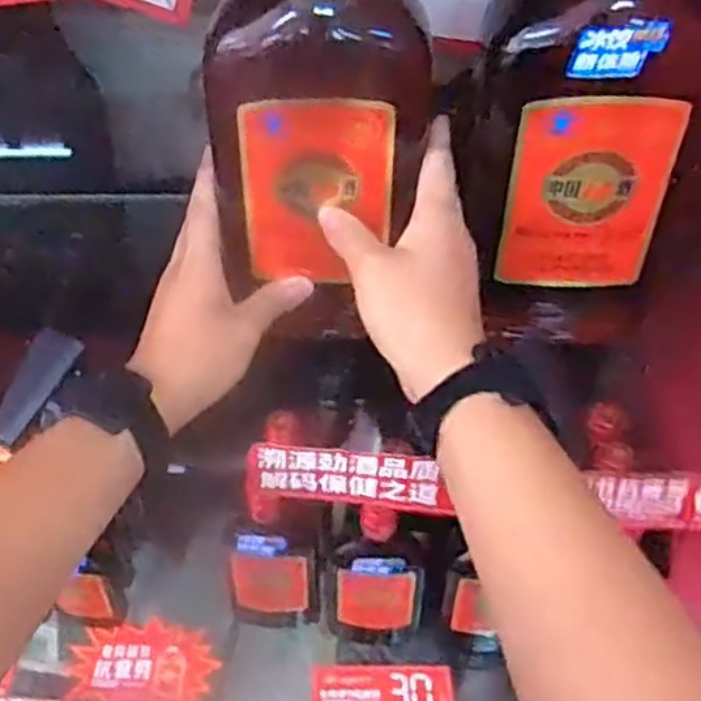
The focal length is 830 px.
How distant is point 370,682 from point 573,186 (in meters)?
0.48

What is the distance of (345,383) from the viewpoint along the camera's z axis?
63.6 cm

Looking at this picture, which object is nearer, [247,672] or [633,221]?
[633,221]

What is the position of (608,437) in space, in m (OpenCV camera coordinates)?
(0.202, 0.068, 0.684)

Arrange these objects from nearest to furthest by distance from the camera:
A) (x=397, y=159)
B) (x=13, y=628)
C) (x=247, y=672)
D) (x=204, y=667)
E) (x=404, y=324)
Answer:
1. (x=13, y=628)
2. (x=404, y=324)
3. (x=397, y=159)
4. (x=204, y=667)
5. (x=247, y=672)

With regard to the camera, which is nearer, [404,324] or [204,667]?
[404,324]

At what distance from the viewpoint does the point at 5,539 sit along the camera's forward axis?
35.0cm

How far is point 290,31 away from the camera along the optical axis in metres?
0.41

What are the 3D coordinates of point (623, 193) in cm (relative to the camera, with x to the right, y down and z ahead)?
(14.5, -8.4, 45.3)

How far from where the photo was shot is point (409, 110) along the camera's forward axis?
44.5 cm

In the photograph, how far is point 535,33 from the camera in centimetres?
41.0

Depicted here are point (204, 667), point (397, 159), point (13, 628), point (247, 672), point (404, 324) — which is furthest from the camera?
point (247, 672)

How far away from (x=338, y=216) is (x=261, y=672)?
0.54 m

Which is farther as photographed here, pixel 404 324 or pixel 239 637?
pixel 239 637

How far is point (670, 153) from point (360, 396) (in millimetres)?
280

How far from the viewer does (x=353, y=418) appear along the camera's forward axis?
635 millimetres

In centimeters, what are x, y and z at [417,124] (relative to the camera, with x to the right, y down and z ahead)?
(3.6, -12.3, 44.9)

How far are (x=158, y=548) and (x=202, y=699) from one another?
7.51 inches

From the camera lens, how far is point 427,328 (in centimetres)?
40.7

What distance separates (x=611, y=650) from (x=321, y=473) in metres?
0.19

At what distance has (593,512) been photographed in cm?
35.4

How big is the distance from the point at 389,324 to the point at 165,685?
1.568ft

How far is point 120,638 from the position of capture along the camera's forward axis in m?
0.76
